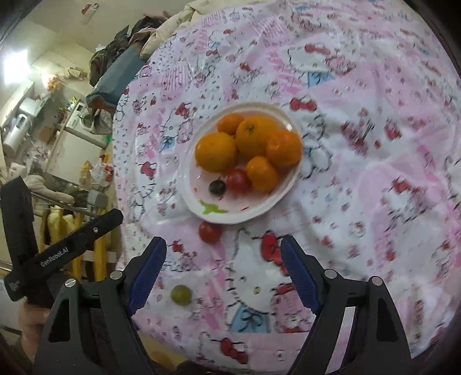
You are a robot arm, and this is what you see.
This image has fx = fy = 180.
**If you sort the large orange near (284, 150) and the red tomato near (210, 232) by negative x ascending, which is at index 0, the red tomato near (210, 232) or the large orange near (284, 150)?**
the large orange

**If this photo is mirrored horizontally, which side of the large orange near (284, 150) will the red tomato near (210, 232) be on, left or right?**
right

